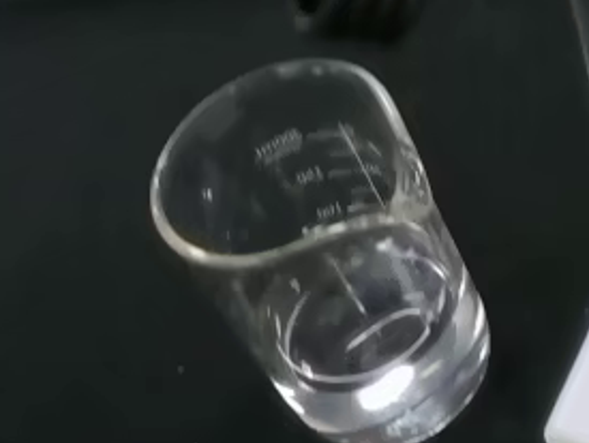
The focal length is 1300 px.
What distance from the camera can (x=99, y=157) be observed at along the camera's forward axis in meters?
0.501

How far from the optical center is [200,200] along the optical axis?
35.4 cm

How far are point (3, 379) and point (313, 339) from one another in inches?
5.40

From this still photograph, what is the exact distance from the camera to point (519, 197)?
1.363ft

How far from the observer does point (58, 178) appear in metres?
0.502

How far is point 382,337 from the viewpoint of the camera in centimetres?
36.8

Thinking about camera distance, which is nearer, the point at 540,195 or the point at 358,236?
the point at 358,236

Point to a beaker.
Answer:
(328, 249)

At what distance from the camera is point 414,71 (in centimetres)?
46.7

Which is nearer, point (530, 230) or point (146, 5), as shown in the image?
point (530, 230)

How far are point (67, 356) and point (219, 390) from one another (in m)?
0.062

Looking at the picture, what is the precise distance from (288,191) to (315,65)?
4.8cm

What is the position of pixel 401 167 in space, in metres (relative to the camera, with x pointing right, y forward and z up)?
(0.026, 0.322, 0.013)

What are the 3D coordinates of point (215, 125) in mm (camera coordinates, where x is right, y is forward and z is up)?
(-22, 353, 26)

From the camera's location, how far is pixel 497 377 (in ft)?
1.245

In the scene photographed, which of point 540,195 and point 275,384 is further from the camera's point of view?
point 540,195

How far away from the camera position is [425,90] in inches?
18.08

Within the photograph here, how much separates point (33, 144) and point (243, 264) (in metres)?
0.234
